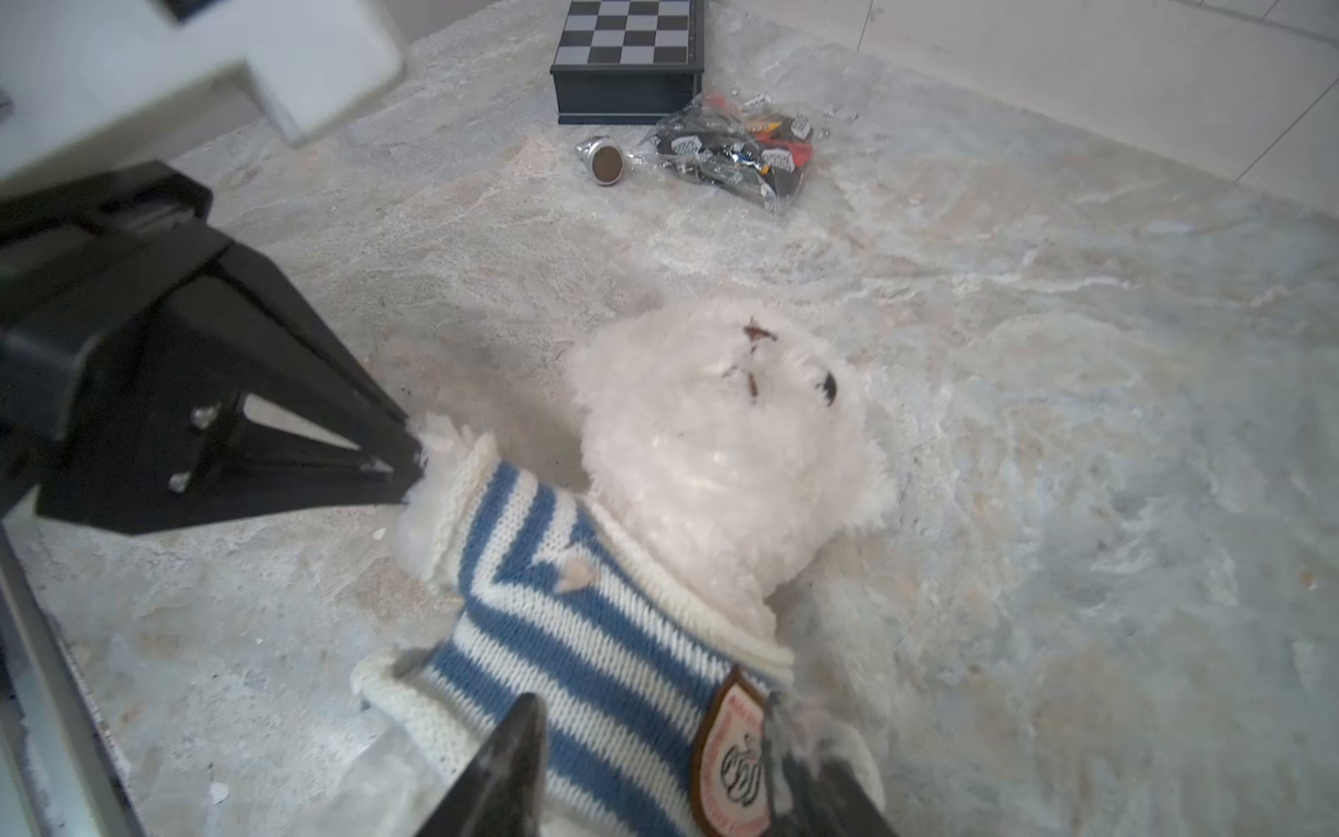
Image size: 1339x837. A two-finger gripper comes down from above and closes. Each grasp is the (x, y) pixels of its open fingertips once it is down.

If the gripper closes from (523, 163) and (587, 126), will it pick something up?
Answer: No

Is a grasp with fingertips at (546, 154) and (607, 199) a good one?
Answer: No

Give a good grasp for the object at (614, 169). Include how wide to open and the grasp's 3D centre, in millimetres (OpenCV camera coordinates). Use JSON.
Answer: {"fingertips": [[570, 142], [625, 189]], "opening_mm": 75, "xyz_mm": [-38, -210, 372]}

